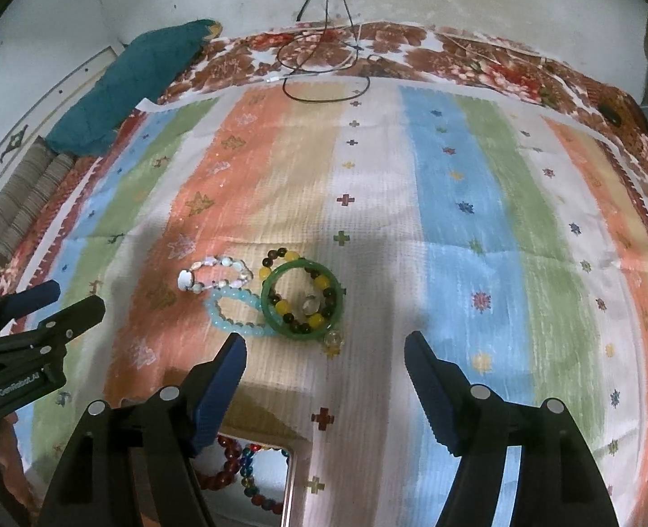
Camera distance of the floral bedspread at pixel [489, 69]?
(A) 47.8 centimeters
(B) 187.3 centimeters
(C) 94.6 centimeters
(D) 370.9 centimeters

A

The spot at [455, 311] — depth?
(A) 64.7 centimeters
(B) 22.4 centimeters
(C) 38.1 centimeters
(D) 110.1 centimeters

B

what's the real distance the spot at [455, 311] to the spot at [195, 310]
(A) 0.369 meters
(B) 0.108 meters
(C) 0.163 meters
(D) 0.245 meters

D

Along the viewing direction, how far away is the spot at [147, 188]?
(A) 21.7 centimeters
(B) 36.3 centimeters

B

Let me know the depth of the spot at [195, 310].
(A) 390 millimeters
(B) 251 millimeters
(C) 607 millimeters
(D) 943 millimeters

B

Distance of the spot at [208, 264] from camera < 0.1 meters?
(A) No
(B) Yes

A

